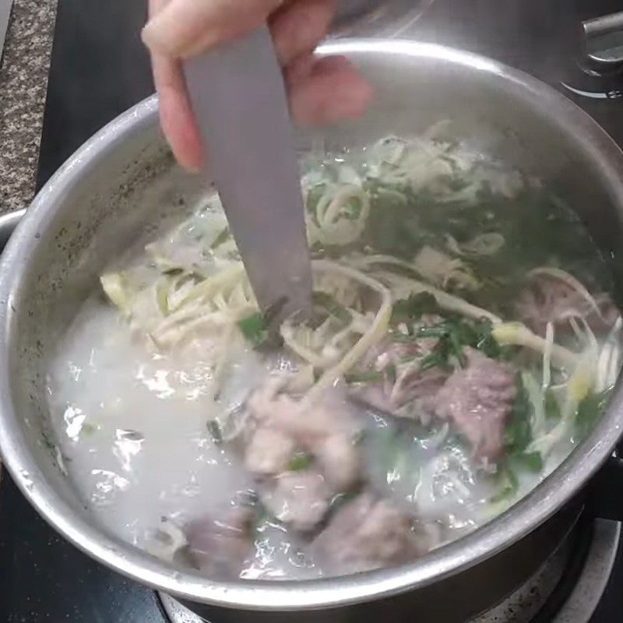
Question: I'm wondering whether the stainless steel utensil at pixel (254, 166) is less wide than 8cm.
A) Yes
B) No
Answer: A

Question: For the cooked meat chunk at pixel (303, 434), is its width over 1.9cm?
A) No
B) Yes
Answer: B

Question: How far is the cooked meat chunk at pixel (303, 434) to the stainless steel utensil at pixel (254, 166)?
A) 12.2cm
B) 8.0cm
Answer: A

